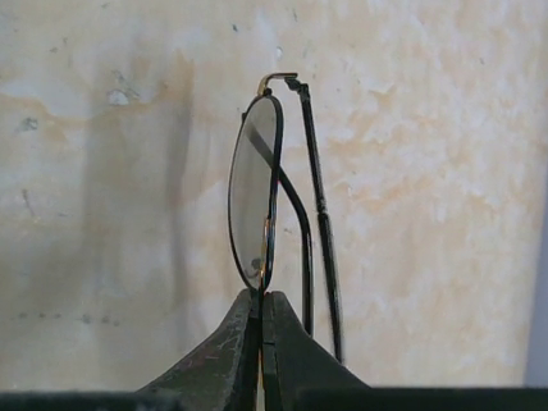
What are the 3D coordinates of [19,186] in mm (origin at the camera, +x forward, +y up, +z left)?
(159, 6, 81)

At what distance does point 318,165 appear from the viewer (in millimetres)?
254

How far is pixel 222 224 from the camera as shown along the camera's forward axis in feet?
0.708

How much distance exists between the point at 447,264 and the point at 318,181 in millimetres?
156

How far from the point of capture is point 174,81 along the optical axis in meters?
0.197

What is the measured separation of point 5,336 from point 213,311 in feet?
0.272

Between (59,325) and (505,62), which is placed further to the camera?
(505,62)

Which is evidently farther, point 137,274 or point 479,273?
point 479,273

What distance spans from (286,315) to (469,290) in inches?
12.10

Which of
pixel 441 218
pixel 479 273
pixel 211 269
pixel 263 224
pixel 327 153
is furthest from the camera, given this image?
pixel 479 273

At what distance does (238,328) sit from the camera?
0.368ft

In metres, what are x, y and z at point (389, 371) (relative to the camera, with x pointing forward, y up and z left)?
(0.315, -0.107, -0.074)

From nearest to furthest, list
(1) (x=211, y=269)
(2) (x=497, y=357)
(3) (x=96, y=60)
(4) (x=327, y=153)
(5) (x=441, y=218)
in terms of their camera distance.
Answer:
(3) (x=96, y=60)
(1) (x=211, y=269)
(4) (x=327, y=153)
(5) (x=441, y=218)
(2) (x=497, y=357)

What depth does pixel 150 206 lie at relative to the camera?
0.628 ft

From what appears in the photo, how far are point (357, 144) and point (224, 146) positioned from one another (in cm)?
9.2

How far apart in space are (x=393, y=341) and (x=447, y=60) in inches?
7.49

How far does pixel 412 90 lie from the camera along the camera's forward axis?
314 millimetres

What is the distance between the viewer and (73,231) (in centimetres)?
17.2

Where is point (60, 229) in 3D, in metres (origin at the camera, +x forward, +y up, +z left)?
(0.168, -0.008, 0.072)

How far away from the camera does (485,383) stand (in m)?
0.424

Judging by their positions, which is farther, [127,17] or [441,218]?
[441,218]

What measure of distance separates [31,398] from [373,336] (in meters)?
0.285

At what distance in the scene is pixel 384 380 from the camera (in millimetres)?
312
